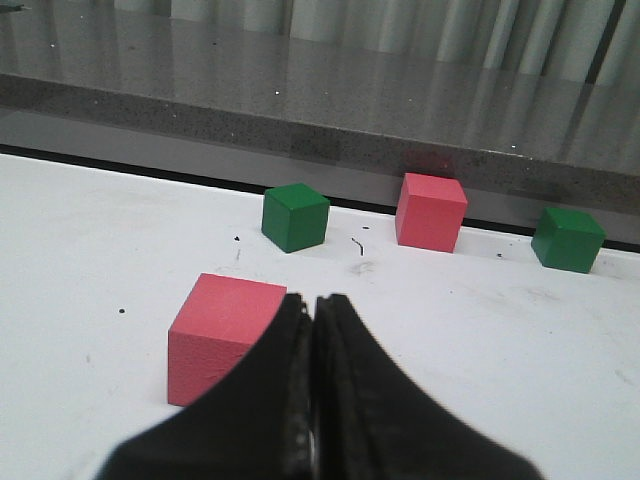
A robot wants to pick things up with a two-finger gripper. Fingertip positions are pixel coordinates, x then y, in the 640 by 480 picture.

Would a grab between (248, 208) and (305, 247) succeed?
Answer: Yes

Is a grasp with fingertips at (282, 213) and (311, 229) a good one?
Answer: No

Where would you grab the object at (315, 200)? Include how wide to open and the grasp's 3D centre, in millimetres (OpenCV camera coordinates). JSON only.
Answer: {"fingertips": [[256, 224], [336, 228]], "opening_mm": 81, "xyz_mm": [-24, 9, 489]}

